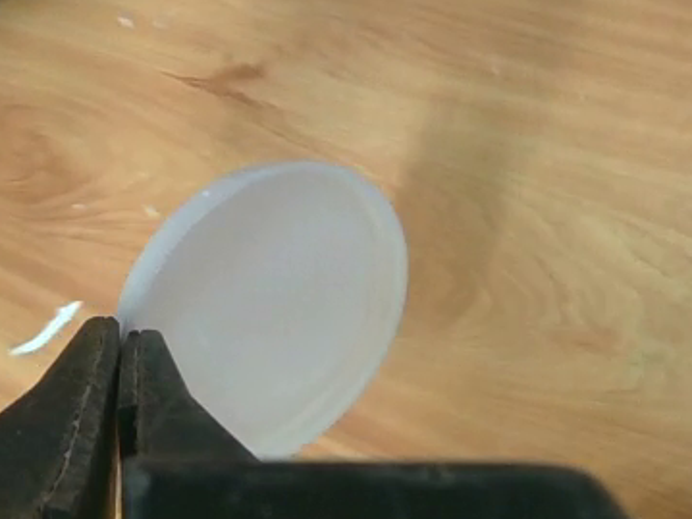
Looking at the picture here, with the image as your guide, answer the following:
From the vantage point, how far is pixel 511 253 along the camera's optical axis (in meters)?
0.211

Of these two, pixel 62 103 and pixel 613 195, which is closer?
pixel 613 195

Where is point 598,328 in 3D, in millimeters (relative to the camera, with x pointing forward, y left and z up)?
(209, -56, -16)

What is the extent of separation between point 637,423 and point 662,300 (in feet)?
0.097

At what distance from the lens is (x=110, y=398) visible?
0.102 metres

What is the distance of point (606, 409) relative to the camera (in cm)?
21.2

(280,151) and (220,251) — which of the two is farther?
(280,151)

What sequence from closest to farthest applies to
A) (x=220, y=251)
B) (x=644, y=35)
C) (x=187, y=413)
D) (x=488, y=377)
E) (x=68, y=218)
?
(x=187, y=413) → (x=220, y=251) → (x=644, y=35) → (x=488, y=377) → (x=68, y=218)

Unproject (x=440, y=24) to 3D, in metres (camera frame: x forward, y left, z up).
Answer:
(0.205, -0.021, 0.056)

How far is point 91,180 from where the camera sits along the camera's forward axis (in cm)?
23.7

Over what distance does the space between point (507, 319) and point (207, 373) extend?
0.302ft

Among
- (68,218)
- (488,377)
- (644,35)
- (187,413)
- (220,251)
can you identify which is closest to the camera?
(187,413)

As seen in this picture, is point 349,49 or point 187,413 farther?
point 349,49

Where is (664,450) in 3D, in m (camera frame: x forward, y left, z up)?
(0.211, -0.070, -0.043)

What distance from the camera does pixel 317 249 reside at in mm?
151

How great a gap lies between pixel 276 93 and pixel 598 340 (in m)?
0.098

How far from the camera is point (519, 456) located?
8.62 inches

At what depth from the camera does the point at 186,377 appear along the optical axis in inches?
5.70

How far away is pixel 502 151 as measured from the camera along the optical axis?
0.207 m

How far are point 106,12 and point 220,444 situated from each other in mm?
173

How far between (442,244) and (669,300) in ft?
0.164

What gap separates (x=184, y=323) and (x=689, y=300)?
4.67 inches

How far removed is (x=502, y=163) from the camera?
20.8cm
